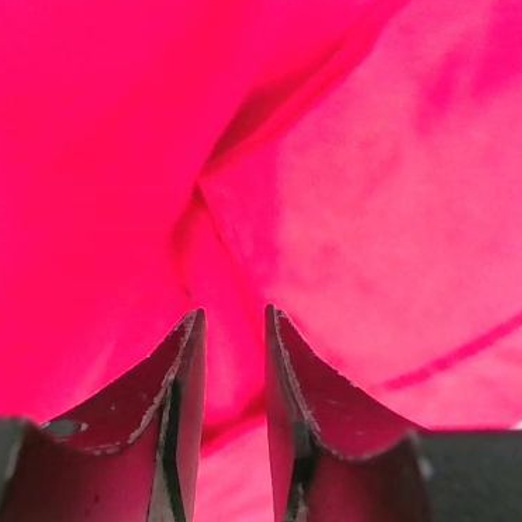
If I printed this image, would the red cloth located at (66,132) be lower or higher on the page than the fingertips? higher
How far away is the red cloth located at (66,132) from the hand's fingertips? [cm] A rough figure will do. 7 cm
